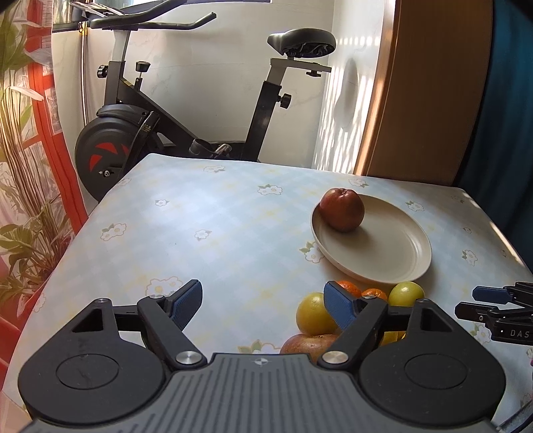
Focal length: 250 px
**Give me the width of the large red apple located at <341, 206>, please. [centimeters]**
6.9

**Depth-wise, the green apple located at <406, 292> or the cream plate: which comes first?**
green apple

